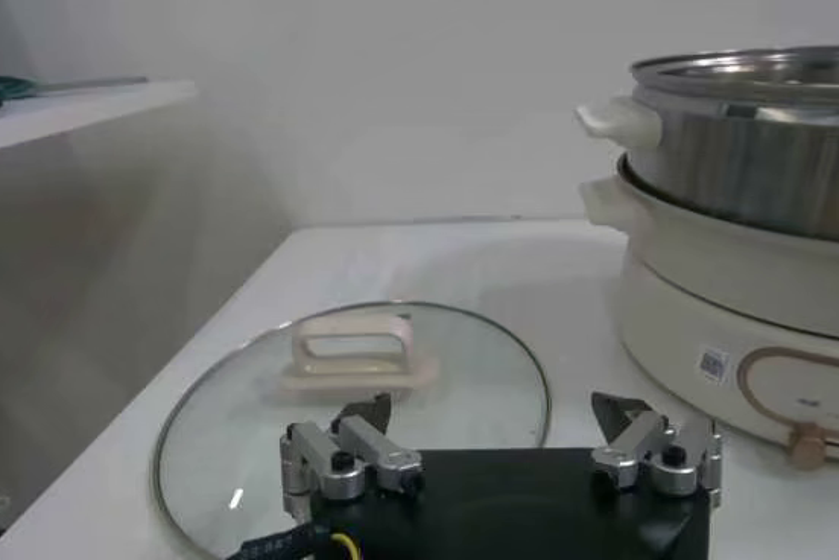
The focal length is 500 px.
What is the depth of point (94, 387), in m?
0.896
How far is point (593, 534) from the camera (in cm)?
13.1
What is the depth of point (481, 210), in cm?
70.9
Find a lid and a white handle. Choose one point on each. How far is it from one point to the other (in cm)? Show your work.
Lid: at (207, 487), depth ≈ 31.7 cm
White handle: at (622, 120), depth ≈ 31.4 cm
Gap in the image plane ≈ 35.2 cm
Depth gap = 31.7 − 31.4 = 0.3 cm
Total distance = √(gap in the image plane² + depth gap²) = √(35.2² + 0.3²) = 35.2 cm
